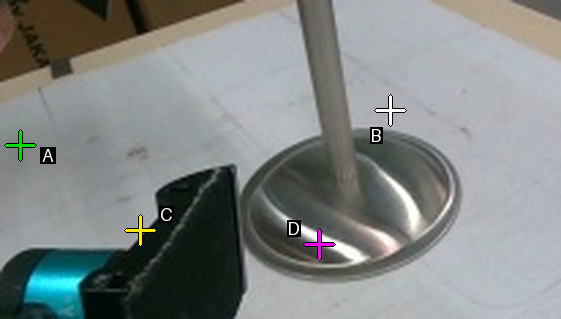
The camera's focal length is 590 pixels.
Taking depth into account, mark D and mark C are 13 cm apart.
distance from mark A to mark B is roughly 31 cm
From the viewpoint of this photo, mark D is 35 cm away.
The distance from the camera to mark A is 53 cm.
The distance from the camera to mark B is 47 cm.
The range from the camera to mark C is 41 cm.
